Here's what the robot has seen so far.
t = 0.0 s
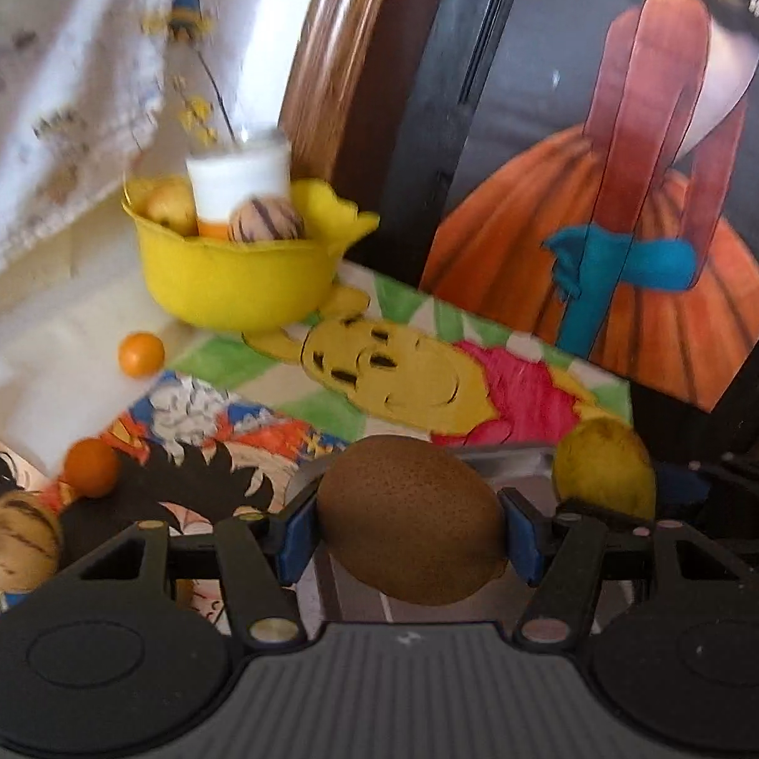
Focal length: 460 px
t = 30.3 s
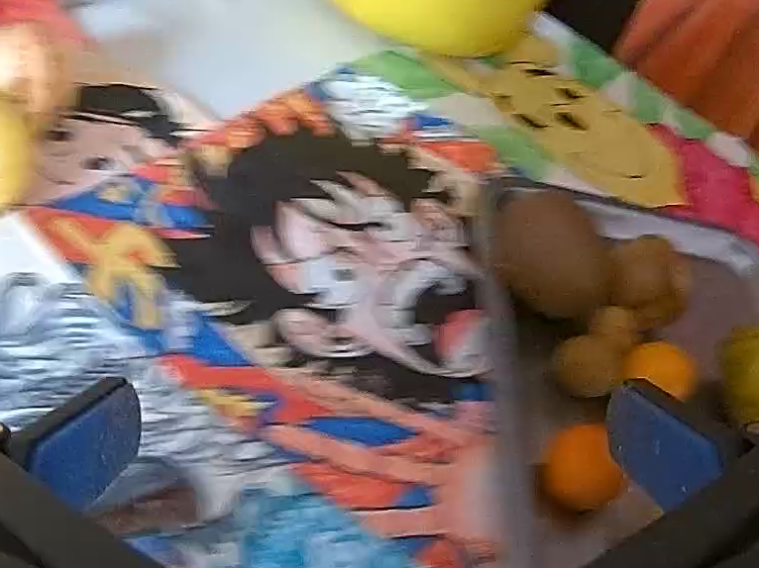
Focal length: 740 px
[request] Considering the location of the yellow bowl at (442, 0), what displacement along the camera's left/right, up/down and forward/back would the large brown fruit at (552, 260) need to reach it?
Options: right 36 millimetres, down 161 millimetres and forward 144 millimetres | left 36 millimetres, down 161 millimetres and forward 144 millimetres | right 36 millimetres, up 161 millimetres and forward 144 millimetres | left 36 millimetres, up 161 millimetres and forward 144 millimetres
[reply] left 36 millimetres, up 161 millimetres and forward 144 millimetres
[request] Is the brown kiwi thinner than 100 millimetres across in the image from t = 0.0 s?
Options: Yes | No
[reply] Yes
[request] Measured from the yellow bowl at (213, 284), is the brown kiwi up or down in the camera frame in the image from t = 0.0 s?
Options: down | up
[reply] down
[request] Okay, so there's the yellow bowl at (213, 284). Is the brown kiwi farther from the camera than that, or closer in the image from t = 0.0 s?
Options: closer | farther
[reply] closer
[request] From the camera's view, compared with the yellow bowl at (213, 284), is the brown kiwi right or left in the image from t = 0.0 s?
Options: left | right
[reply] right
